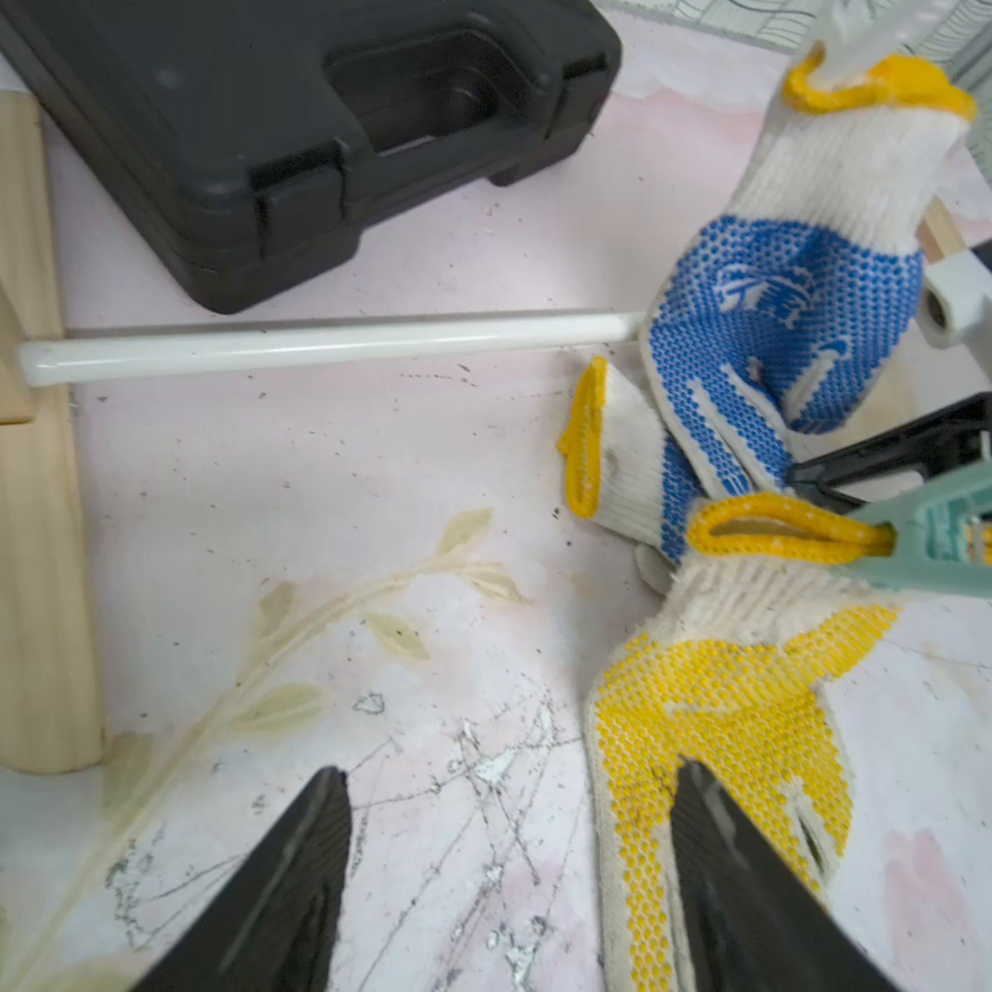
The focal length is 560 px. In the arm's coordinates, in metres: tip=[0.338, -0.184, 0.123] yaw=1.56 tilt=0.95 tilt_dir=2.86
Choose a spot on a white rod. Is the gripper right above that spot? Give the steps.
White rod: pixel (331, 340)
Going straight down, the gripper lands at: (399, 777)
Gap right in the image ≈ -0.041 m
Gap up in the image ≈ 0.138 m
Image right, in the arm's axes = (cos(yaw), sin(yaw)) = (cos(1.56), sin(1.56)) = (0.011, 1.000)
Image up, in the arm's axes = (-sin(yaw), cos(yaw)) = (-1.000, 0.011)
Move = gap right × image right + gap up × image up = -0.041 × (0.011, 1.000) + 0.138 × (-1.000, 0.011) = (-0.138, -0.039) m
Goal = tip + move = (0.338, -0.184) + (-0.138, -0.039) = (0.200, -0.223) m
Length of the move = √((-0.138)² + (-0.039)²) = 0.143 m
Lined up (within 0.02 m)? 0.143 ≥ 0.02, so no
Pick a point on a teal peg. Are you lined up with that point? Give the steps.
Teal peg: pixel (945, 531)
Going straight down, the gripper lands at: (399, 777)
Gap right in the image ≈ 0.108 m
Gap up in the image ≈ 0.053 m
Image right, in the arm's axes = (cos(yaw), sin(yaw)) = (cos(1.56), sin(1.56)) = (0.011, 1.000)
Image up, in the arm's axes = (-sin(yaw), cos(yaw)) = (-1.000, 0.011)
Move = gap right × image right + gap up × image up = 0.108 × (0.011, 1.000) + 0.053 × (-1.000, 0.011) = (-0.052, 0.109) m
Goal = tip + move = (0.338, -0.184) + (-0.052, 0.109) = (0.286, -0.075) m
Length of the move = √((-0.052)² + 0.109²) = 0.121 m
Lined up (within 0.02 m)? 0.121 ≥ 0.02, so no
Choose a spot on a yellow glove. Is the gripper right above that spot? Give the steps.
Yellow glove: pixel (717, 738)
Going straight down, the gripper lands at: (399, 777)
Gap right in the image ≈ 0.122 m
Gap up in the image ≈ 0.012 m
Image right, in the arm's axes = (cos(yaw), sin(yaw)) = (cos(1.56), sin(1.56)) = (0.011, 1.000)
Image up, in the arm's axes = (-sin(yaw), cos(yaw)) = (-1.000, 0.011)
Move = gap right × image right + gap up × image up = 0.122 × (0.011, 1.000) + 0.012 × (-1.000, 0.011) = (-0.011, 0.122) m
Goal = tip + move = (0.338, -0.184) + (-0.011, 0.122) = (0.327, -0.062) m
Length of the move = √((-0.011)² + 0.122²) = 0.122 m
Lined up (within 0.02 m)? 0.122 ≥ 0.02, so no
